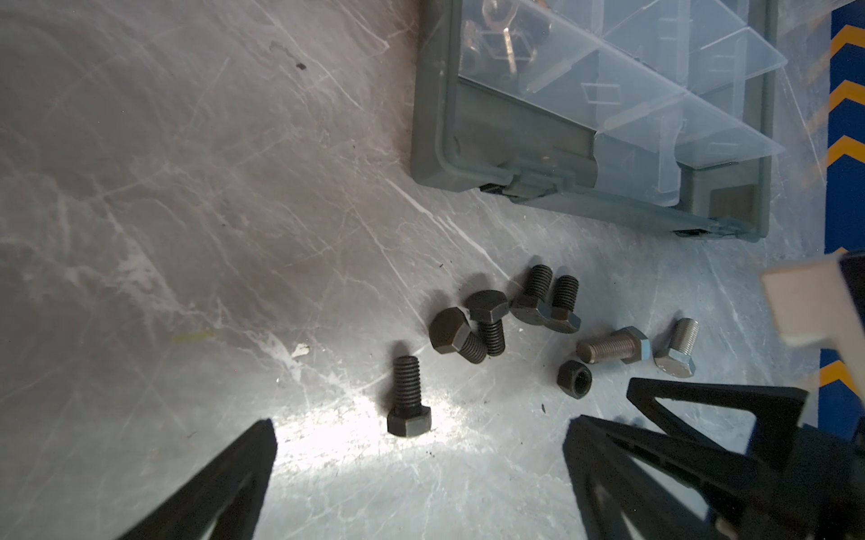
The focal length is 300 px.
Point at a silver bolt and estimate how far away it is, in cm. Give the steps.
Position in the image: (626, 345)
Endpoints: (578, 355), (649, 340)
Size in pixels = √((649 - 578)² + (355 - 340)²) = 73 px
Physical size ≈ 5.4 cm
Distance = focal length × physical size / size in pixels = 300 × 5.4 / 73 = 22.2 cm
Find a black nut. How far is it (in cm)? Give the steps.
Position in the image: (575, 375)
Endpoints: (558, 371), (590, 386)
Size in pixels = √((590 - 558)² + (386 - 371)²) = 35 px
Physical size ≈ 2.5 cm
Distance = focal length × physical size / size in pixels = 300 × 2.5 / 35 = 21.4 cm
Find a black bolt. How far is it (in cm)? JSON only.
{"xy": [410, 419], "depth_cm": 14.8}
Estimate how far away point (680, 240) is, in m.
0.281
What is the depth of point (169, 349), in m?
0.124
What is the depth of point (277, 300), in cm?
14.1
